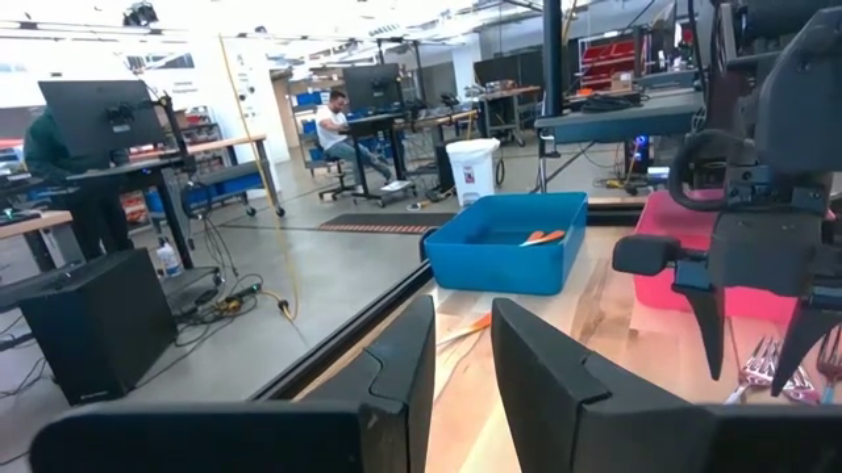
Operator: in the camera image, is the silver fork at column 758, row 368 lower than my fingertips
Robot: Yes.
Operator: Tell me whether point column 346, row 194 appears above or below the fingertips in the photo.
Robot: Above.
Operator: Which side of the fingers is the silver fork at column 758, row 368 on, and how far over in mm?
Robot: Right: 263 millimetres.
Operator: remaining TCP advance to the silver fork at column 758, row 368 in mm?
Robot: 194 millimetres.
